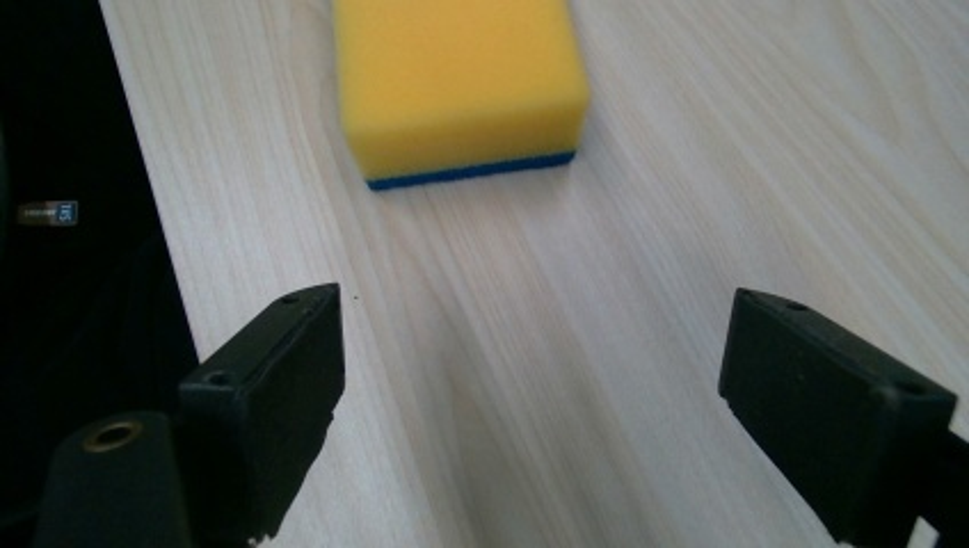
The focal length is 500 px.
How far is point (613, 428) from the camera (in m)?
0.14
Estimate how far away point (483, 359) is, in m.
0.15
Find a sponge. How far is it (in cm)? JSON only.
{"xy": [458, 85], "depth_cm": 13.6}
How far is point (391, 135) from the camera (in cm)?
13.6
